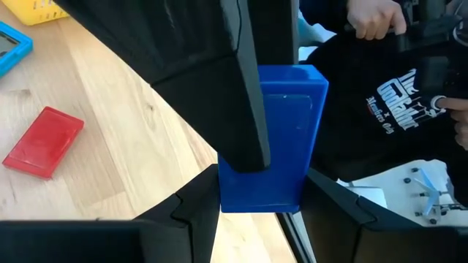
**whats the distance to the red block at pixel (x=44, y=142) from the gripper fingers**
About 0.211 m.

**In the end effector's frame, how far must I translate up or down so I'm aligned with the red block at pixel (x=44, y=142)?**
0.025 m down.

